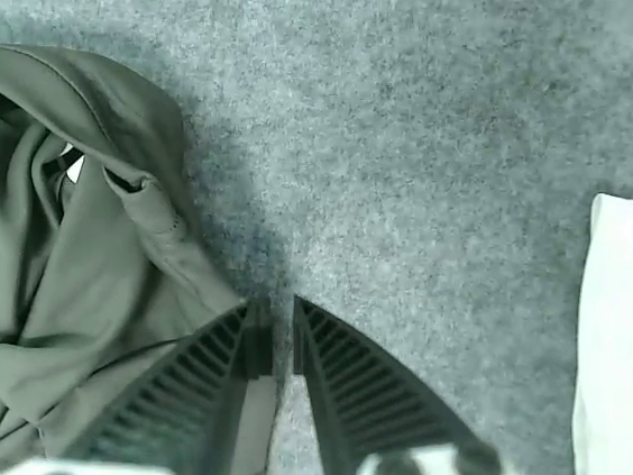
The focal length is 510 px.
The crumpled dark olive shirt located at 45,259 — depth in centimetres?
20.3 centimeters
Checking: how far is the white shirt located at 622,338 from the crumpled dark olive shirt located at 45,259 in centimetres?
25.0 centimeters
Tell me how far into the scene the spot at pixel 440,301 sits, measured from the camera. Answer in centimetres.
23.3 centimeters
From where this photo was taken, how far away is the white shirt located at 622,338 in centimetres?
23.2 centimeters
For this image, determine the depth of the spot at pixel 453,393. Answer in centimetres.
24.0 centimeters
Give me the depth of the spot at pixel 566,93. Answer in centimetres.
22.0 centimeters
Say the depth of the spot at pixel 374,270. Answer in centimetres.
23.2 centimeters
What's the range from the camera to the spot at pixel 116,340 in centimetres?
21.7 centimeters
